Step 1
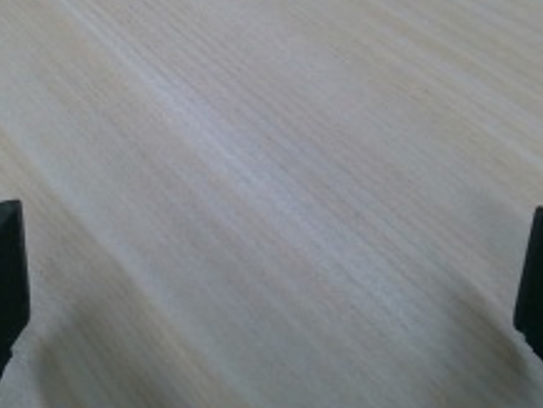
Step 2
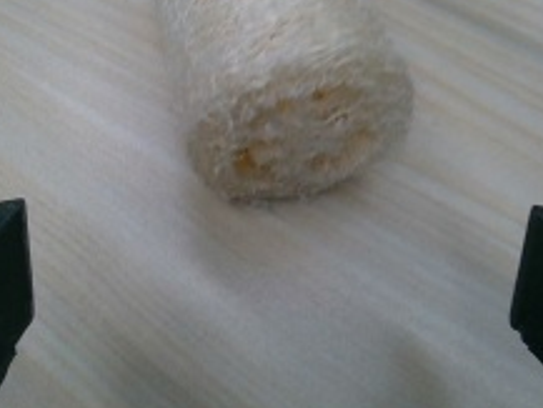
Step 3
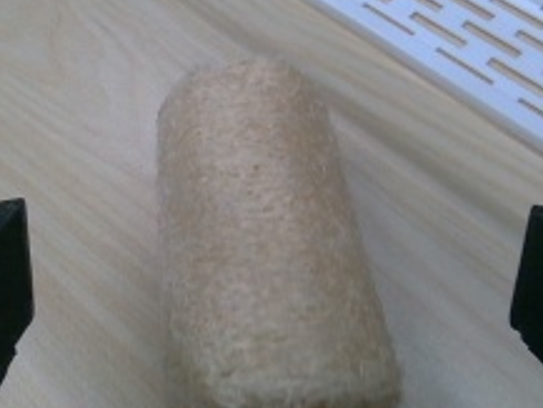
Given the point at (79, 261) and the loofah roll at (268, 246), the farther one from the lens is the point at (79, 261).
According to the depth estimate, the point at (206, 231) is 11.1 centimetres from the camera.
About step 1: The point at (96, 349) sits 10.0 centimetres from the camera.
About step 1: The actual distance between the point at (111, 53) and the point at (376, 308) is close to 8.6 centimetres.
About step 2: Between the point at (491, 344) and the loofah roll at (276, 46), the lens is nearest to the loofah roll at (276, 46).
